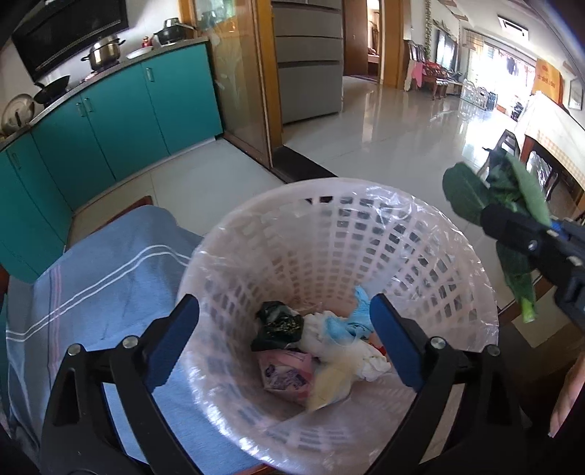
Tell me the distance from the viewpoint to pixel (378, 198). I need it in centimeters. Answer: 24.0 cm
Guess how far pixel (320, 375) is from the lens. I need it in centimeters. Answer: 24.3 cm
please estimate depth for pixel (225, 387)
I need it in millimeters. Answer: 125 mm
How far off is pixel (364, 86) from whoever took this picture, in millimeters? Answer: 2776 mm
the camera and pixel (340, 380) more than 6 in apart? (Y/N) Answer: Y
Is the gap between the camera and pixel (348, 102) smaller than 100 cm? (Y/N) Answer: N
